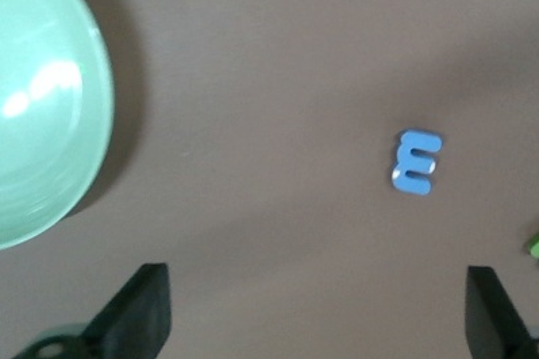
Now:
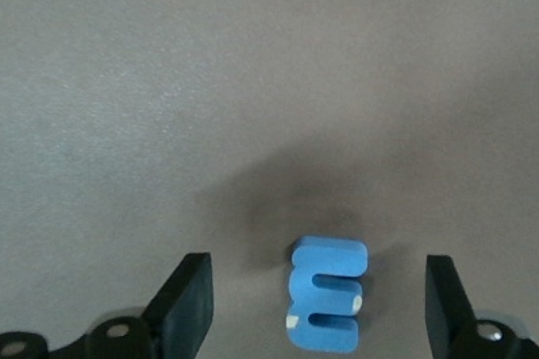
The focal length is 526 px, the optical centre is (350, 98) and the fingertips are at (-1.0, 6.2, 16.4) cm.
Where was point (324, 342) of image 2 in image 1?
[412, 187]
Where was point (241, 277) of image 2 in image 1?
[366, 148]
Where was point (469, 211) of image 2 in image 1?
[496, 123]
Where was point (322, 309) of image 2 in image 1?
[413, 168]
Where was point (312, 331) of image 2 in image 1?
[406, 180]
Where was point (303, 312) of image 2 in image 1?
[402, 169]
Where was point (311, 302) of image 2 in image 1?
[408, 164]
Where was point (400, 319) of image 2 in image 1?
[454, 180]
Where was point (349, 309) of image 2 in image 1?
[427, 170]
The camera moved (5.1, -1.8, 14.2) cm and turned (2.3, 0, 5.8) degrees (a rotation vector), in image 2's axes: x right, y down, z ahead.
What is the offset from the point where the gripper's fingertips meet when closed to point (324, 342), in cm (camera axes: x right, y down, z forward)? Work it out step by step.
In image 1: (412, 187)
Lens distortion: small
With the camera's turn undone = (412, 187) rotated by (-2.3, 0, -5.8) degrees = (422, 202)
Parallax in y = 202 - 342 = -140 px
Pixels from centre = 202 - 98 = 104 px
Depth = (focal length · move down - pixels from centre · move ahead) / parallax = (526 · (-1.8) - 104 · 14.2) / (-140) = (-946.8 - 1476.8) / (-140) = -2423.6 / (-140) = 17.3 cm
Right of the camera = (x - centre x) · depth / focal length = (324 - 350) · 17.3 / 526 = -0.9 cm
Down from the camera = (y - centre y) · depth / focal length = (342 - 98) · 17.3 / 526 = 8.0 cm
From the fingertips = (right, down, depth) - fingertips = (-0.9, 8.0, 17.3) - (-1.0, 6.2, 16.4) = (0.1, 1.8, 0.9) cm
Between the fingers? no
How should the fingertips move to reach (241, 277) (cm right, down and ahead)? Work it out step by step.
In image 1: (366, 148)
Lens distortion: small
With the camera's turn undone = (366, 148) rotated by (-2.3, 0, -5.8) degrees = (372, 167)
Parallax in x = 372 - 241 = 131 px
Pixels from centre = 372 - 350 = 22 px
Depth = (focal length · move right - pixels from centre · move ahead) / parallax = (526 · 5.1 - 22 · 14.2) / 131 = (2682.6 - 312.4) / 131 = 2370.2 / 131 = 18.1 cm
Right of the camera = (x - centre x) · depth / focal length = (241 - 350) · 18.1 / 526 = -3.8 cm
Down from the camera = (y - centre y) · depth / focal length = (277 - 98) · 18.1 / 526 = 6.2 cm
From the fingertips = (right, down, depth) - fingertips = (-3.8, 6.2, 18.1) - (-1.0, 6.2, 16.4) = (-2.8, 0.0, 1.7) cm
Between the fingers? no
